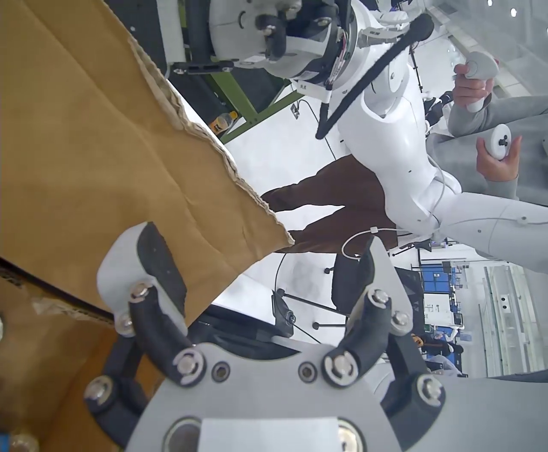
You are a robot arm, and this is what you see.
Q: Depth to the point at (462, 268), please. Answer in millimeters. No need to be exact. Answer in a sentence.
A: The point at (462, 268) sits about 4330 millimetres away.
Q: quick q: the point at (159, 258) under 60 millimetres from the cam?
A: No
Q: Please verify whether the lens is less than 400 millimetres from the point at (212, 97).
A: No
